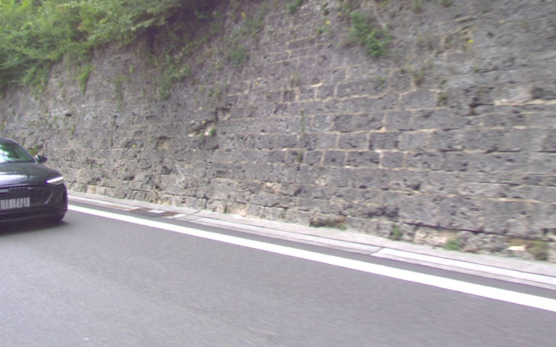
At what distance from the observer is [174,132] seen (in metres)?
10.8

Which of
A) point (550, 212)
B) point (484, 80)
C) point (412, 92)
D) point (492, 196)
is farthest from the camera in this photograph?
point (412, 92)

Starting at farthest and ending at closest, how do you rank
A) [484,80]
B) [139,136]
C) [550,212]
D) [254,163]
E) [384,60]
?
[139,136] > [254,163] > [384,60] > [484,80] > [550,212]

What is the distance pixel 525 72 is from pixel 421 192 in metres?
2.00

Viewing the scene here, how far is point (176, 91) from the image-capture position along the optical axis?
11.1 m

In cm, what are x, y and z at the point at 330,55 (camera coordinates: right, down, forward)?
(92, -198, 782)

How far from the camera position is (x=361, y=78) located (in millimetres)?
7290

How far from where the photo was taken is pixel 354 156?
7106 millimetres

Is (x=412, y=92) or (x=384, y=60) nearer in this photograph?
(x=412, y=92)

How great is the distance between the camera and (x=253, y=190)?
8557mm

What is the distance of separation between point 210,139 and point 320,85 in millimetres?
2904

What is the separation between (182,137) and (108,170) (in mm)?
3254

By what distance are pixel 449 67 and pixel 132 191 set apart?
26.7ft

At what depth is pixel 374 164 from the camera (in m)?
6.80

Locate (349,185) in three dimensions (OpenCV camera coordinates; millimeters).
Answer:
(1109, 181, 7067)

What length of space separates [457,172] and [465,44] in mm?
1795

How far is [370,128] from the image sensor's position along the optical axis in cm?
702

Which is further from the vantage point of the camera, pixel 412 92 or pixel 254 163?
pixel 254 163

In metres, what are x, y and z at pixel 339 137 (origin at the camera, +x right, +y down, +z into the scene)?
(0.99, -0.57, 7.36)

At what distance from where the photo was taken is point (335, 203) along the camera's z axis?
284 inches

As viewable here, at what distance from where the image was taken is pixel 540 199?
518 centimetres

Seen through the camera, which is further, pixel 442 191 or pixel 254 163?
pixel 254 163

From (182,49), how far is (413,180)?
714 cm
